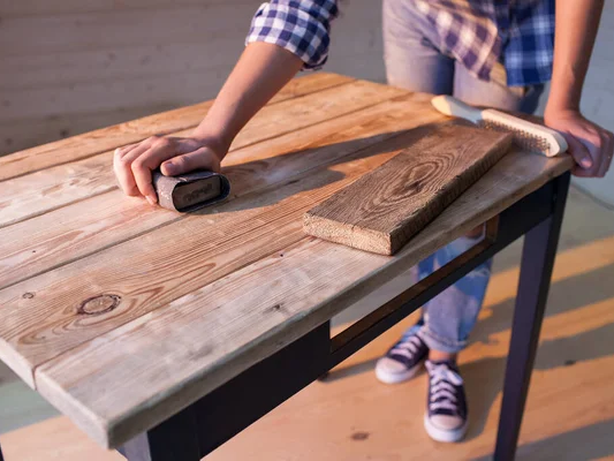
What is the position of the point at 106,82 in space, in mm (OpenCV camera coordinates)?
(-743, -549, 2416)

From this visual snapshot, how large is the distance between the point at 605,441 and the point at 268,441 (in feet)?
2.35

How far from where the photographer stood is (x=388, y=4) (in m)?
1.40

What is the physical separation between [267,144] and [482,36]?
0.49m

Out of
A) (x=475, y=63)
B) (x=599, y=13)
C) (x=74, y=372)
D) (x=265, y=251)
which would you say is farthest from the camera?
(x=475, y=63)

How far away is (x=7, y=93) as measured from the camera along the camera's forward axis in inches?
89.9

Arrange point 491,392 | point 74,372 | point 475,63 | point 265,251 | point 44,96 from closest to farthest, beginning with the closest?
point 74,372 < point 265,251 < point 475,63 < point 491,392 < point 44,96

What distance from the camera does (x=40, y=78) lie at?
91.2 inches

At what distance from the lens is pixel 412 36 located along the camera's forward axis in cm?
134

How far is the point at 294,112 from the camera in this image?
1.19 m

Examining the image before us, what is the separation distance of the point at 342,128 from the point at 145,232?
450mm

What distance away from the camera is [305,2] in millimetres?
1069

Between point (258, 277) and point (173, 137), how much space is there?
32cm

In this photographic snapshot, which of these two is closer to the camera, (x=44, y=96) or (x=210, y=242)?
(x=210, y=242)

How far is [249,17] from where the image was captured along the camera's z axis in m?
2.53

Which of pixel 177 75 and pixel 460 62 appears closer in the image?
pixel 460 62

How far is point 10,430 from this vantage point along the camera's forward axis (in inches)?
55.5

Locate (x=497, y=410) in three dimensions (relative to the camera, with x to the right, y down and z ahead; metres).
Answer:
(0.43, 0.41, 1.48)

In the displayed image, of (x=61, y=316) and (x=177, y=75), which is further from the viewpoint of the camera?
(x=177, y=75)

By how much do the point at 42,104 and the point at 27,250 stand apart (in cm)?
180

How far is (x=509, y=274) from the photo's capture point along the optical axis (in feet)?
6.54

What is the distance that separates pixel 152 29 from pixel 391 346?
1.50 metres

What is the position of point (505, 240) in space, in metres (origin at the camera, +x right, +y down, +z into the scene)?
(0.30, 0.01, 0.97)
